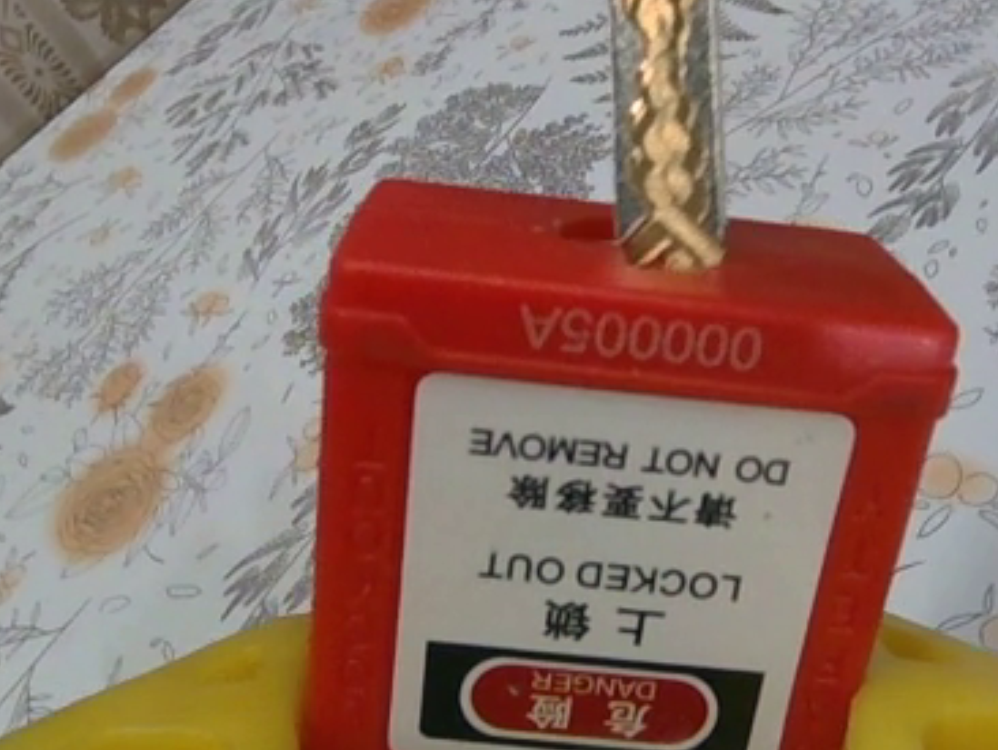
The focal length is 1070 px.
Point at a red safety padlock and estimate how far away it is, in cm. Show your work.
Position in the image: (623, 486)
Endpoints: (319, 504), (894, 569)
Size in pixels = sqrt((894 - 319)^2 + (569 - 504)^2) = 579 px
Real size ≈ 3.6 cm
Distance = focal length * real size / size in pixels = 1070 * 3.6 / 579 = 6.7 cm
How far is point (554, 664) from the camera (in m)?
0.069
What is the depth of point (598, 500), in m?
0.064
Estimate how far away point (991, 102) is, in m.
0.346
